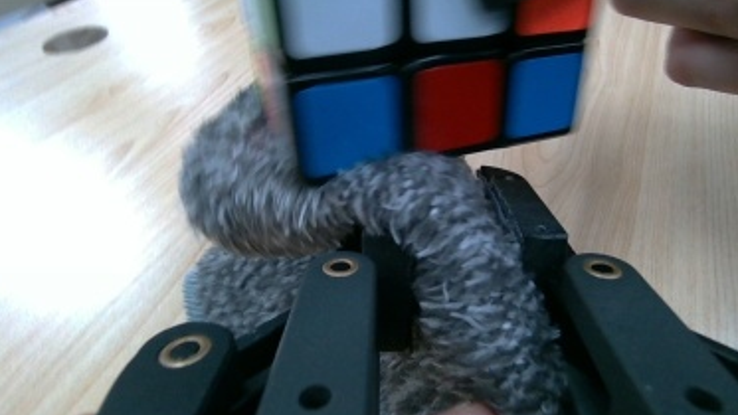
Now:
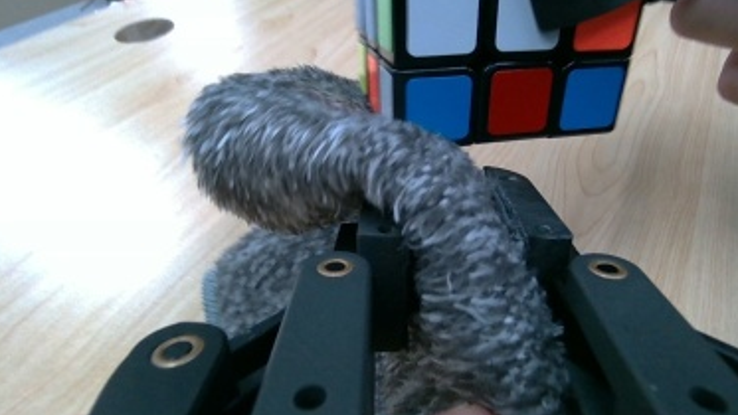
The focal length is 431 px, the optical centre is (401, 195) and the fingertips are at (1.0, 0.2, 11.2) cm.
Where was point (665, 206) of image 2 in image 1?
[609, 193]
